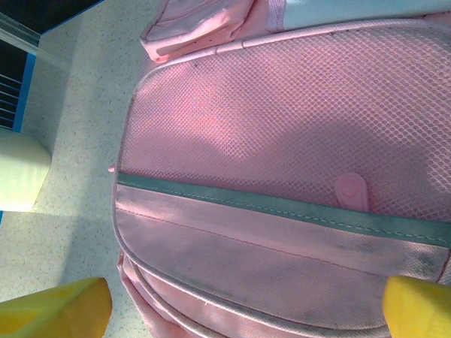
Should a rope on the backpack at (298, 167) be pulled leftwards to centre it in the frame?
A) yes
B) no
A)
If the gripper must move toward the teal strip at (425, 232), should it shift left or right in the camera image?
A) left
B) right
B)
